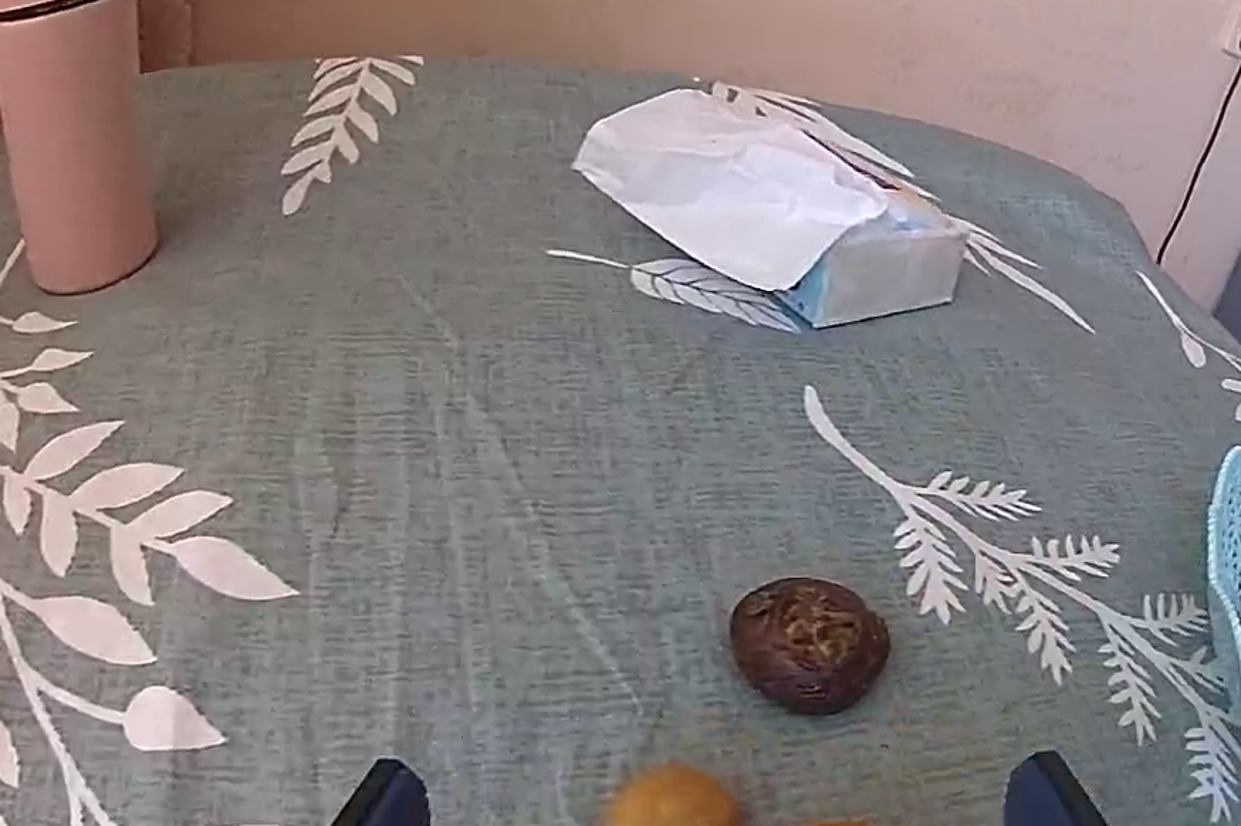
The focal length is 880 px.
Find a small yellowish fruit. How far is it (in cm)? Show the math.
Location: (670, 818)
Edge pixels: (598, 821), (741, 821)
Span in pixels = 741 - 598 = 143 px
True span ~ 3.1 cm
Distance = focal length * true span / span in pixels = 880 * 3.1 / 143 = 19.1 cm
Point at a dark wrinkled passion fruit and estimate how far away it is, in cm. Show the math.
Location: (808, 643)
Edge pixels: (754, 591), (861, 698)
Span in pixels = sqrt((861 - 754)**2 + (698 - 591)**2) = 151 px
True span ~ 3.9 cm
Distance = focal length * true span / span in pixels = 880 * 3.9 / 151 = 22.7 cm
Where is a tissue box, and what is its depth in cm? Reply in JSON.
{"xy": [798, 215], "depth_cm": 32.9}
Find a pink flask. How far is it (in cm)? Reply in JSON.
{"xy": [67, 101], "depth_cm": 23.8}
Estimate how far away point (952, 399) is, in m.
0.34
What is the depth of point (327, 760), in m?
0.19
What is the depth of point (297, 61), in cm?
43.1
